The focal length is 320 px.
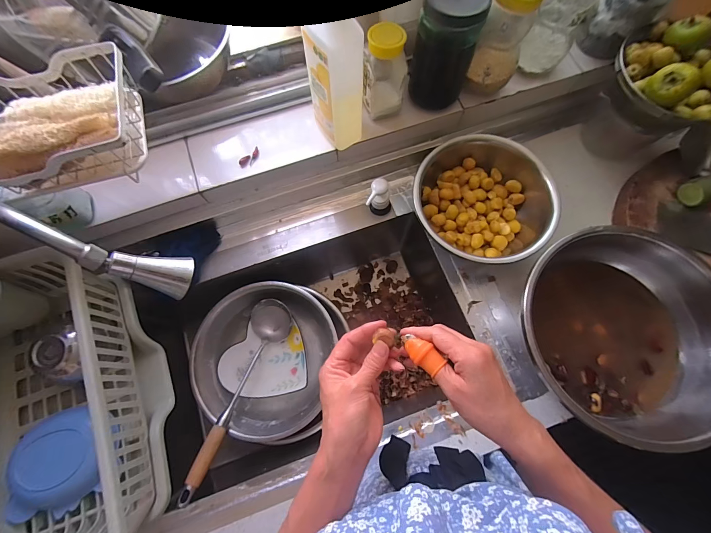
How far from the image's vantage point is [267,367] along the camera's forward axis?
0.667 metres

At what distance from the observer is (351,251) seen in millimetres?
831

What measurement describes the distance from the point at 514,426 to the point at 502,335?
0.318m

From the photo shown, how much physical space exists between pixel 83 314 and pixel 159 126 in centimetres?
34.0

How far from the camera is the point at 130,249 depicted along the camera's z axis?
0.596 meters

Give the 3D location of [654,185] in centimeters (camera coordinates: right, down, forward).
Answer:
(57.3, -15.4, 61.1)

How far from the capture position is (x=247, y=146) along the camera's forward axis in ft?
2.040

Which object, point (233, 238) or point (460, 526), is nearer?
point (460, 526)

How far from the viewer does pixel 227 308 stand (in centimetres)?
64.7

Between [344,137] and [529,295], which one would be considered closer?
[529,295]

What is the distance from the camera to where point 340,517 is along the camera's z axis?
0.292m

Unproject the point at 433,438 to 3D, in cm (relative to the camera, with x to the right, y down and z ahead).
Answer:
(12.9, 28.3, 52.5)

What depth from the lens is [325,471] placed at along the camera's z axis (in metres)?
0.293

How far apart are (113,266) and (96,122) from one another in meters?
0.161

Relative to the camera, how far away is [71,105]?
368mm

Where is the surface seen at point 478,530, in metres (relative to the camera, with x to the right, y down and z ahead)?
(0.101, 0.218, 0.263)

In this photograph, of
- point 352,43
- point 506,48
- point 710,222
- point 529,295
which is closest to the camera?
point 352,43

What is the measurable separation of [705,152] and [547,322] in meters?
0.450

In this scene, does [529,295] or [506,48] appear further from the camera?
[506,48]

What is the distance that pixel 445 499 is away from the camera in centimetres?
29.5

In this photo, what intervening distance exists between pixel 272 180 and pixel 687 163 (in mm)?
776

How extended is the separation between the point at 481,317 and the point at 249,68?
66.6 cm

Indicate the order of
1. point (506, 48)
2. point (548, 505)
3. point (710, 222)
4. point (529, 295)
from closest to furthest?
point (548, 505), point (529, 295), point (506, 48), point (710, 222)
